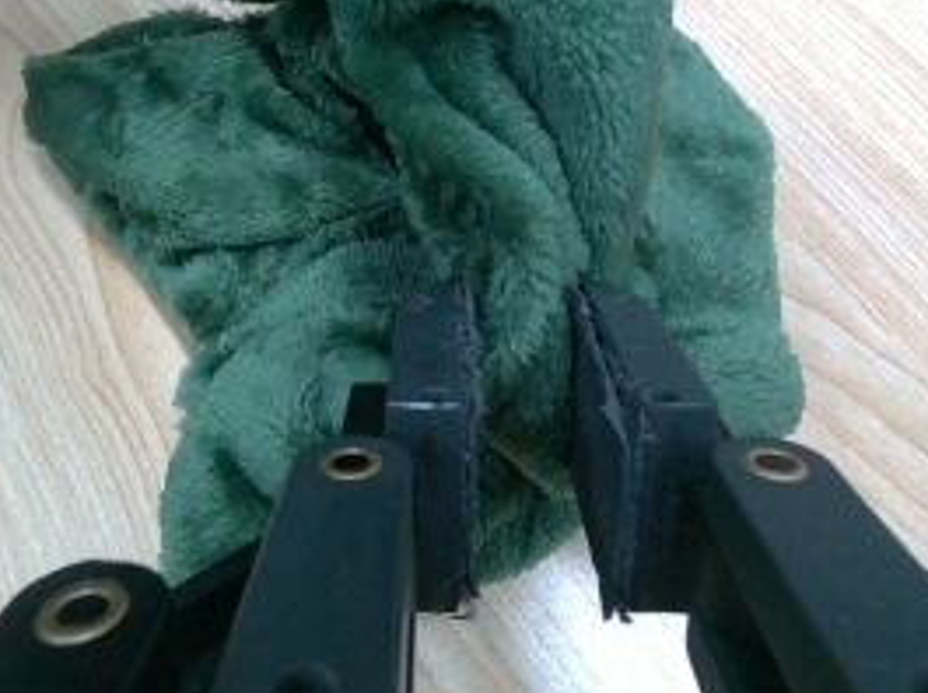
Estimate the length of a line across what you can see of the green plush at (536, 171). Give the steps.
True size: about 12.0 cm
Edges: (158, 287), (744, 108)
Size in pixels = sqrt((744 - 158)^2 + (287 - 108)^2) = 613 px
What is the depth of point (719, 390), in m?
0.110
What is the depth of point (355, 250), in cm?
14.8
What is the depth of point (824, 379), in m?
0.165
